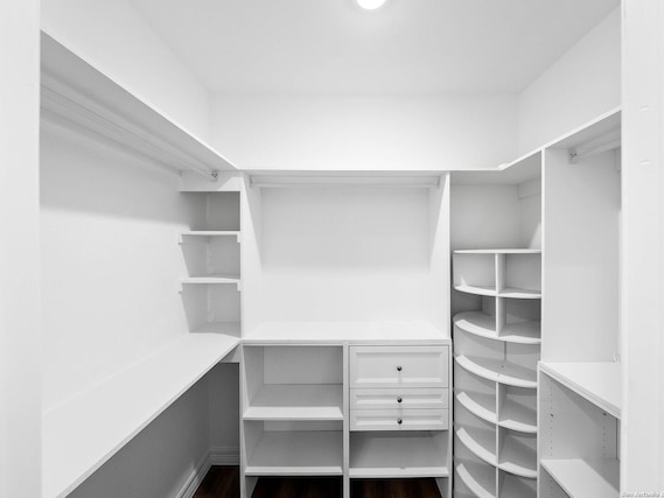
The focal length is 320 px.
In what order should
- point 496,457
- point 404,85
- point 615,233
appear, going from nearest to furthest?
point 615,233 < point 496,457 < point 404,85

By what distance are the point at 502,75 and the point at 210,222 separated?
2.08 m

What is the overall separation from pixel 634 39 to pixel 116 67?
5.61 ft

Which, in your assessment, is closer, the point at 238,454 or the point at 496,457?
the point at 496,457

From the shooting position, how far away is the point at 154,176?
1.69 m

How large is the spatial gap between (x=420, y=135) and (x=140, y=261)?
180 cm

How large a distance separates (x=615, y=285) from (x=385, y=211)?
1.28 metres

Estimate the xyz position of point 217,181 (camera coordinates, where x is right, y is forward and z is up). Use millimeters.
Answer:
(-652, 1899, 389)

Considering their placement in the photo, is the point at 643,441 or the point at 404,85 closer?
the point at 643,441

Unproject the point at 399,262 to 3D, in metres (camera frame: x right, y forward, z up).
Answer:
(0.47, 2.20, -0.10)

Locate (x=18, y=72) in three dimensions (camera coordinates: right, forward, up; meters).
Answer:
(-0.38, 0.41, 0.21)

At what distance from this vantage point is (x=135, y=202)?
1548mm

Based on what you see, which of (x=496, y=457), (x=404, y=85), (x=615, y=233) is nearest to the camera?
(x=615, y=233)

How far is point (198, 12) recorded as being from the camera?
59.3 inches

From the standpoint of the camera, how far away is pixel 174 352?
1.69m

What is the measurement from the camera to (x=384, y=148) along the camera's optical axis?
2.16 meters

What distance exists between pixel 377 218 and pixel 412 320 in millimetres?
735

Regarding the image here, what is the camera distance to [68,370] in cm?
120

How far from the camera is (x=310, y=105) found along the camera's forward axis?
7.18 ft

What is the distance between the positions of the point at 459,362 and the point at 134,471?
1731 mm

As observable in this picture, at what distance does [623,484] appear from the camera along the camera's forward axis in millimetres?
424

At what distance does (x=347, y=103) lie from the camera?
217 centimetres

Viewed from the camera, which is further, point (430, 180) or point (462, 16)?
point (430, 180)
